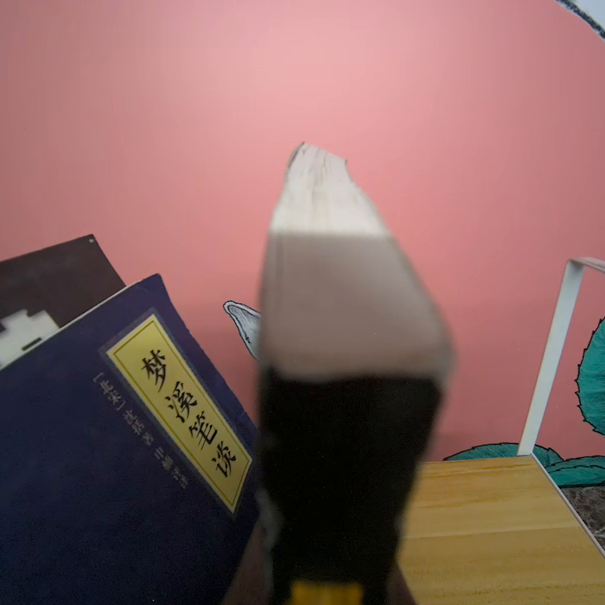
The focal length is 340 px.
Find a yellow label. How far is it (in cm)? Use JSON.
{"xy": [147, 358], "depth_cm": 14.5}
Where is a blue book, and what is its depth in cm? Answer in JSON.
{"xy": [70, 486], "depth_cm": 10.5}
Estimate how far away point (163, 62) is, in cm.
31.2
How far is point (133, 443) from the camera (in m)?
0.13
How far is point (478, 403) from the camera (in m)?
0.45
